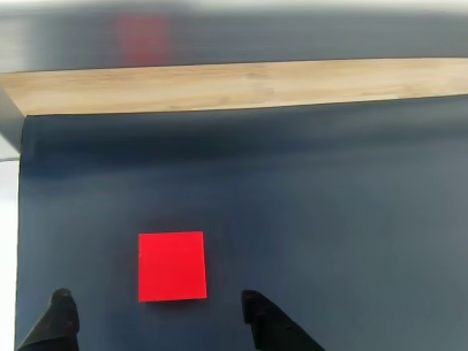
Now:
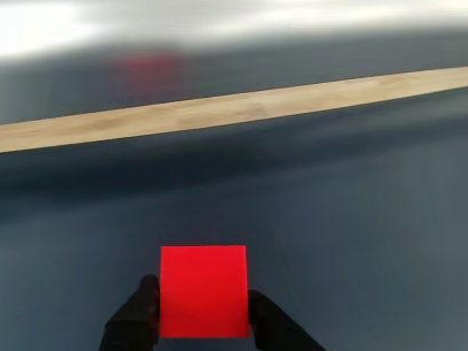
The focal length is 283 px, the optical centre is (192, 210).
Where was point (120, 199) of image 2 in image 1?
[164, 165]
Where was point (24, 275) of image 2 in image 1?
[72, 226]
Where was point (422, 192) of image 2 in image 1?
[454, 185]
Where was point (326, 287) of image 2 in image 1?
[357, 264]
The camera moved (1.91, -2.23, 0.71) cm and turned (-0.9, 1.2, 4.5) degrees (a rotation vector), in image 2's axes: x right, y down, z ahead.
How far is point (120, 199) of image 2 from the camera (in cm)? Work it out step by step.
In image 1: (164, 165)
Lens distortion: small
Corrected for the turn = (164, 165) rotated by (0.9, -1.2, -4.5) degrees = (154, 163)
Parallax in y = 163 - 199 = -36 px
Pixels from centre = 163 - 210 = -47 px
Depth = (focal length * move down - pixels from centre * move ahead) / parallax = (283 * (-2.23) - (-47) * 0.71) / (-36) = (-631.09 - (-33.37)) / (-36) = -597.72 / (-36) = 16.6 cm
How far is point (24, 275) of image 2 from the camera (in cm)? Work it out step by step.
In image 1: (72, 226)
Lens distortion: small
Corrected for the turn = (72, 226) rotated by (0.9, -1.2, -4.5) degrees = (67, 231)
Parallax in y = 231 - 275 = -44 px
Pixels from centre = 231 - 210 = 21 px
Depth = (focal length * move down - pixels from centre * move ahead) / parallax = (283 * (-2.23) - 21 * 0.71) / (-44) = (-631.09 - 14.91) / (-44) = -646 / (-44) = 14.7 cm
